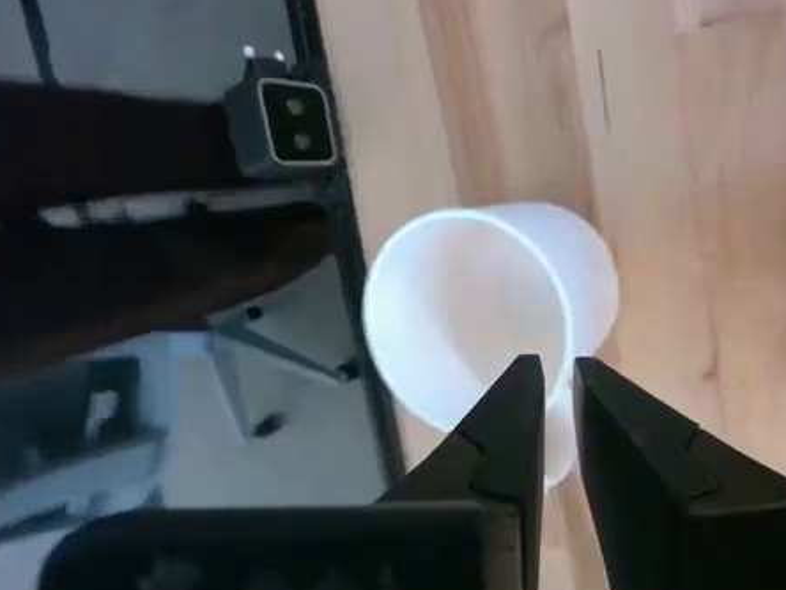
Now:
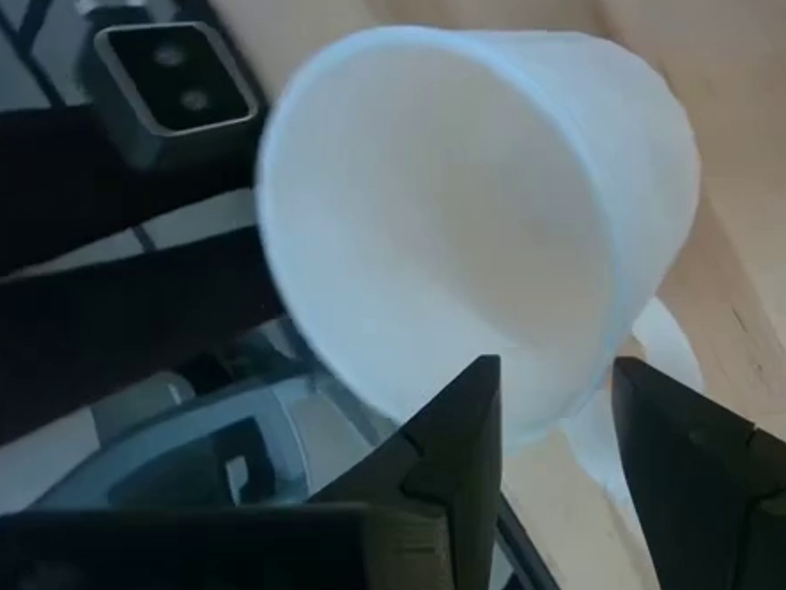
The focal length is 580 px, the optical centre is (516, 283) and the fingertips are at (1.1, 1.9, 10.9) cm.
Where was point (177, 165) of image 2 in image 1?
[271, 180]
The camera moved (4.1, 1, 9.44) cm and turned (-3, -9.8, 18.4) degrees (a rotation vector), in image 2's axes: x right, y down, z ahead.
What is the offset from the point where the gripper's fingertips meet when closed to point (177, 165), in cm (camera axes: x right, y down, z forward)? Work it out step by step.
In image 1: (271, 180)
Lens distortion: small
Without the rotation = (271, 180) rotated by (3, 9.8, -18.4) degrees = (355, 219)
Disparity in x = 355 − 177 = 178 px
Pixels from centre = 355 − 516 = -161 px
Depth = (focal length × move right − pixels from centre × move ahead) ÷ disparity = (580 × 4.1 − (-161) × 9.44) ÷ 178 = (2378 − (-1519.84)) ÷ 178 = 3897.84 ÷ 178 = 21.9 cm
Right of the camera = (x − centre x) × depth ÷ focal length = (177 − 516) × 21.9 ÷ 580 = -12.8 cm
Down from the camera = (y − centre y) × depth ÷ focal length = (165 − 283) × 21.9 ÷ 580 = -4.5 cm
Offset = (right, down, depth) − fingertips = (-12.8, -4.5, 21.9) − (1.1, 1.9, 10.9) = (-13.9, -6.4, 11.0) cm
Would closing now pinch that exact spot? no
